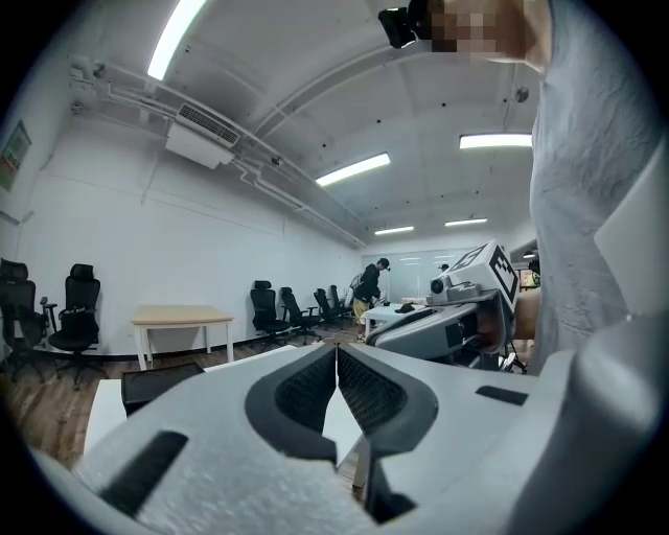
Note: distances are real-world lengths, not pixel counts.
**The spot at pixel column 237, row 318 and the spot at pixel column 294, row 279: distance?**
1.50 metres

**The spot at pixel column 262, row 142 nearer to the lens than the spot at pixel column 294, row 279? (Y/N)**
Y

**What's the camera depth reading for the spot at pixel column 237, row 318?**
2.35 metres

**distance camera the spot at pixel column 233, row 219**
2.31 metres

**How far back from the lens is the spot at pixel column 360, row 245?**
6.30 metres

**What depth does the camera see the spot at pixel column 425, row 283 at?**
5.00 metres

